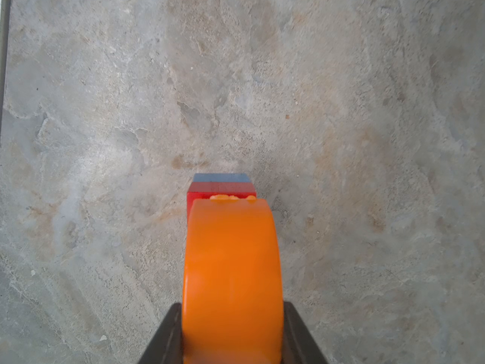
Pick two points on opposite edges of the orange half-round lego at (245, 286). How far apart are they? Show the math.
True size ~ 3.1 cm
Opposite edges: (183, 286), (282, 286)
Size in the image = 282 - 183 = 99 px
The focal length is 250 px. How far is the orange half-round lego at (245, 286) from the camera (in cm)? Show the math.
Distance = focal length * true size / size in the image = 250 * 3.1 / 99 = 7.8 cm
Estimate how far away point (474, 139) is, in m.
0.227
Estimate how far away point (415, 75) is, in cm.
21.4
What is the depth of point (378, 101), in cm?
21.5
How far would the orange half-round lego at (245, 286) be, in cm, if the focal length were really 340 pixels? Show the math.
Distance = focal length * true size / size in the image = 340 * 3.1 / 99 = 10.6 cm
